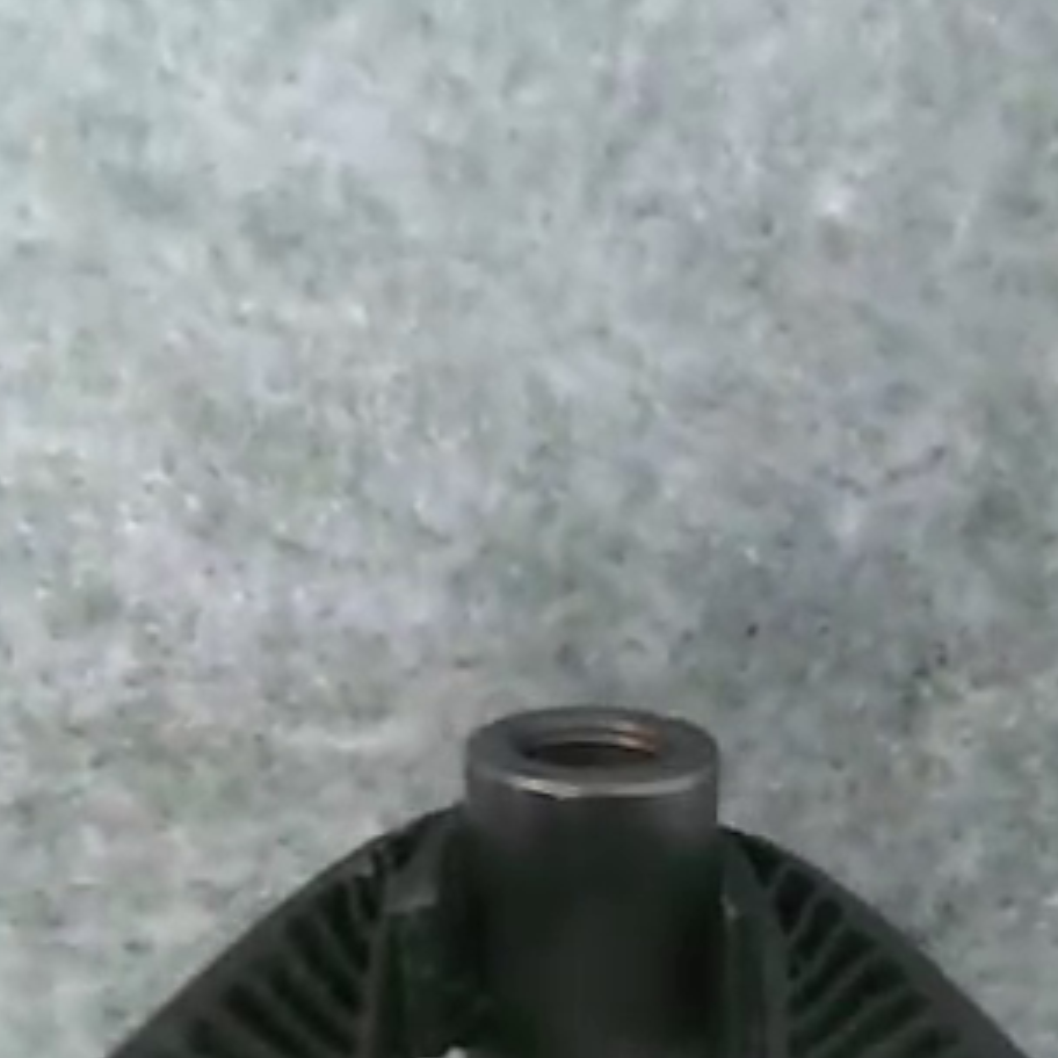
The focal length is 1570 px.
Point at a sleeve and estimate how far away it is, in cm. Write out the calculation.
Position in the image: (586, 1011)
Opposite edges: (478, 972), (722, 972)
Span in pixels = 722 - 478 = 244 px
Physical span ~ 1.9 cm
Depth = focal length * physical span / span in pixels = 1570 * 1.9 / 244 = 12.2 cm
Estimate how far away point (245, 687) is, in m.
0.135
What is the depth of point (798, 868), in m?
0.121
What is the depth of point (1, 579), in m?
0.133
